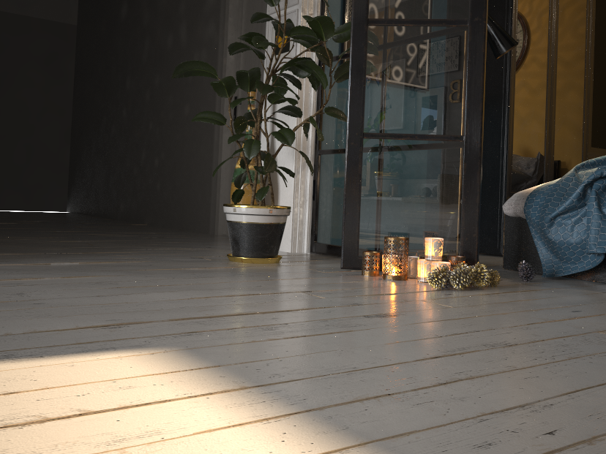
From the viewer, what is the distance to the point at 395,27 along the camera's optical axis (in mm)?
3050

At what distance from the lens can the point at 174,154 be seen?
6155 mm

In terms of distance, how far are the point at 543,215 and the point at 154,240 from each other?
2.64 m

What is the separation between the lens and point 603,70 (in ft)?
16.2

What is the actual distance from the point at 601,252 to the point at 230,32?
145 inches

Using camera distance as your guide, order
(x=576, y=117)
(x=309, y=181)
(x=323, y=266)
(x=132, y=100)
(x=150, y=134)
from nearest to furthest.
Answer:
1. (x=323, y=266)
2. (x=309, y=181)
3. (x=576, y=117)
4. (x=150, y=134)
5. (x=132, y=100)

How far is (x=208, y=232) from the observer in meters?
5.54

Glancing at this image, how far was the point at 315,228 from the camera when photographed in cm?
409

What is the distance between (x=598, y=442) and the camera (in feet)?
3.21

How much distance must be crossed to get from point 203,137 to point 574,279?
348 centimetres

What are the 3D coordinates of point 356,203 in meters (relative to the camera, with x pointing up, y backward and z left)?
(0.11, -3.10, -0.26)

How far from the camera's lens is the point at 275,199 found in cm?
421

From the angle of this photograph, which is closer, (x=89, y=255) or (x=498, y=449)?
(x=498, y=449)

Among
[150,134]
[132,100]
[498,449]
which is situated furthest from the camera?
[132,100]

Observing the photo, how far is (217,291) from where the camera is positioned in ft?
7.60

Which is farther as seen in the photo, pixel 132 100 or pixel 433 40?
pixel 132 100

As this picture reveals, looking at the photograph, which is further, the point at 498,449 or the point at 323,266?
the point at 323,266

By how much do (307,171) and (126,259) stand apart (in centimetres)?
131

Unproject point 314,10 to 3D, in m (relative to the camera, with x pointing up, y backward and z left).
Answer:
(1.38, -4.03, -0.07)

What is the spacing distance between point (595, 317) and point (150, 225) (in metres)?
5.09

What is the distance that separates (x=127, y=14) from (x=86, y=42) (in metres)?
1.55

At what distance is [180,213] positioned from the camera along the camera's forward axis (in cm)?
602

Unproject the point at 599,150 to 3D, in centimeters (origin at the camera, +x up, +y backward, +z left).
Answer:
(60, -494, -231)
